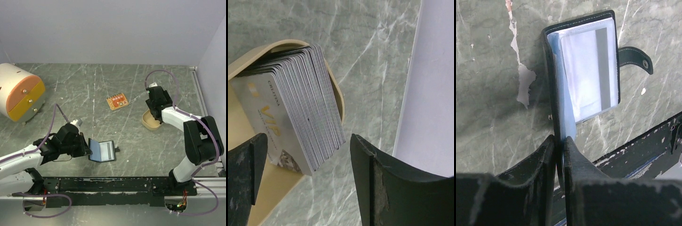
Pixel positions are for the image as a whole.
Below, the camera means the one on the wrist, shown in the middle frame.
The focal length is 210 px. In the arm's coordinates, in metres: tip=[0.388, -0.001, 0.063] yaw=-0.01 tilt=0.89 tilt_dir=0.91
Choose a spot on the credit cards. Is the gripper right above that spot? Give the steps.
Credit cards: pixel (308, 106)
Going straight down, the gripper lands at: (306, 137)
Offset right in the picture ≈ 0.003 m
Offset up in the picture ≈ 0.022 m
Picture right, in the arm's axes = (cos(yaw), sin(yaw)) = (cos(-0.01), sin(-0.01)) = (1.000, -0.010)
Picture up, in the arm's axes = (-sin(yaw), cos(yaw)) = (0.010, 1.000)
Move = offset right * picture right + offset up * picture up = 0.003 * (1.000, -0.010) + 0.022 * (0.010, 1.000) = (0.003, 0.022) m
New position = tip + move = (0.388, -0.001) + (0.003, 0.022) = (0.391, 0.021) m
Length of the move = sqrt(0.003^2 + 0.022^2) = 0.022 m
Lined up (within 0.02 m)? 0.022 >= 0.02, so no
